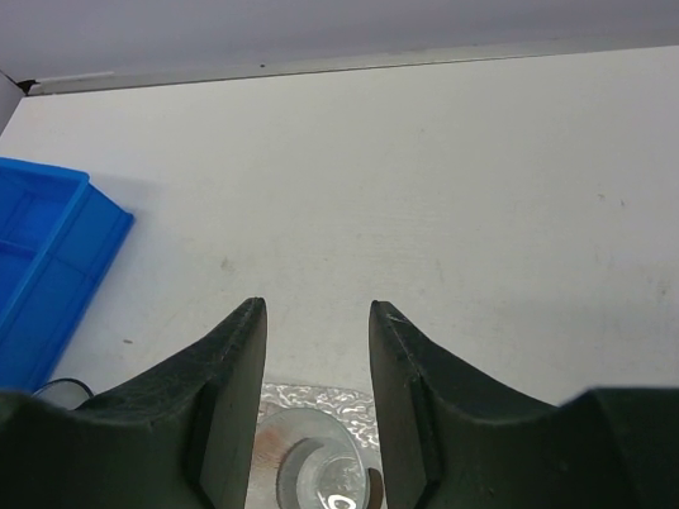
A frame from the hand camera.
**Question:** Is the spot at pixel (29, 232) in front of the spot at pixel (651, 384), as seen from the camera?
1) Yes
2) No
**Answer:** 2

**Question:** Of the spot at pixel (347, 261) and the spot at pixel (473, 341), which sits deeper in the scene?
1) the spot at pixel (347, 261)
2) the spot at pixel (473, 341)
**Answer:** 1

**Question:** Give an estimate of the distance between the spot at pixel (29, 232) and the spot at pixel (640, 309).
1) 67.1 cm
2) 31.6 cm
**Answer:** 1

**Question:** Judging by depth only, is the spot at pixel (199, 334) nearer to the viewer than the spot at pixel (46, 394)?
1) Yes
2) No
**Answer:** 2

